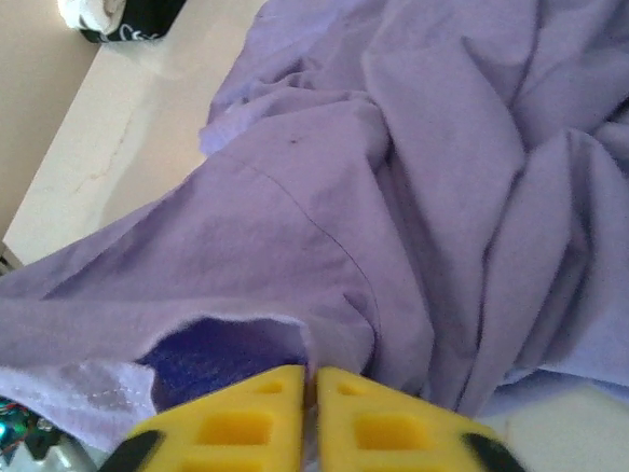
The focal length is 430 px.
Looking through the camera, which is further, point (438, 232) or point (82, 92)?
point (82, 92)

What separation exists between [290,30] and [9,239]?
503 millimetres

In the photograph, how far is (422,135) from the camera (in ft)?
0.607

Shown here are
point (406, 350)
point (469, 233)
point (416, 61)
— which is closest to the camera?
point (406, 350)

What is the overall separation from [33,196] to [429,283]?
23.95 inches

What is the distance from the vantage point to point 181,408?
71 millimetres

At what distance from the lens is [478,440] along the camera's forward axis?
0.063 meters

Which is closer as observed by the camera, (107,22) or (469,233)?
(469,233)

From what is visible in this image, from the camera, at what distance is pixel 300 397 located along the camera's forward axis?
0.076m

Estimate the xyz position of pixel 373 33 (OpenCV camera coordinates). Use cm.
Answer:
(3.6, -12.3, 25.8)

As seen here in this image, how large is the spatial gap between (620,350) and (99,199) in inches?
19.06

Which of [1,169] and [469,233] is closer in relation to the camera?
[469,233]

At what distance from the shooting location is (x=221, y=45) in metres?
0.433

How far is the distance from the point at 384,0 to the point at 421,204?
19.5 cm

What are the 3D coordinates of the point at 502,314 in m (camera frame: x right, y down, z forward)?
(0.072, 0.030, 0.163)

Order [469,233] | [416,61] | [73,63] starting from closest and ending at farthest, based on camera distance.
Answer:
[469,233] < [416,61] < [73,63]

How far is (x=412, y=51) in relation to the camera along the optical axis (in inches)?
8.03

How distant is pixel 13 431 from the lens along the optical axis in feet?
1.334

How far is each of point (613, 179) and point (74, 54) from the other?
29.91 inches

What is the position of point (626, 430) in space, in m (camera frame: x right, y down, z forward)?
(0.125, 0.078, 0.170)

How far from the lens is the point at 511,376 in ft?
0.598

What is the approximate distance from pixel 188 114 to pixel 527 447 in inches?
15.39

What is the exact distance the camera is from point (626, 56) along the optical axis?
0.594 feet
